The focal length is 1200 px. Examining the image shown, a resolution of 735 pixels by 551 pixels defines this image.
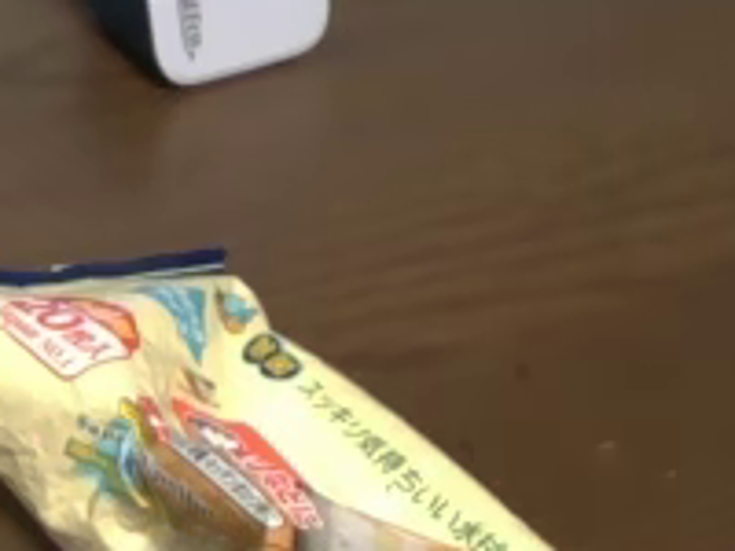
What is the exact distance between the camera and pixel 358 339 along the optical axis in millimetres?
385

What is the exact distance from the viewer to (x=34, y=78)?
1.679ft

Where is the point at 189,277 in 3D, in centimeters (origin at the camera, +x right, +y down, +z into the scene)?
(-5.3, 0.1, 35.0)

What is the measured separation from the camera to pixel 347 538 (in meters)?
0.233

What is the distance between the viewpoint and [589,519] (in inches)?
13.10

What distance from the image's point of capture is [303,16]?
0.519 meters

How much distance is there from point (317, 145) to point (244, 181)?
4.0 cm

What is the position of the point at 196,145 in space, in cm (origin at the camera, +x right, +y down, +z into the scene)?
(-6.9, -5.2, 47.5)

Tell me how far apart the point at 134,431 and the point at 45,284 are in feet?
0.195

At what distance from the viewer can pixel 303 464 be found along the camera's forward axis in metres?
0.305

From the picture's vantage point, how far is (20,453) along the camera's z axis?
0.279 meters

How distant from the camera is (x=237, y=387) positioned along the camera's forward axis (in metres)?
0.322

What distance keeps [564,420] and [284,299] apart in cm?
9.4

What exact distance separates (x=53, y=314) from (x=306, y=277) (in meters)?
0.136

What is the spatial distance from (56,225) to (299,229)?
8.8 cm

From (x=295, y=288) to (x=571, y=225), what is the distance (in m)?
0.105

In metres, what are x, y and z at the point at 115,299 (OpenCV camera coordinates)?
(-0.064, 0.006, 0.297)

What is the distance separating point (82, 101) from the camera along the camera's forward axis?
0.498m
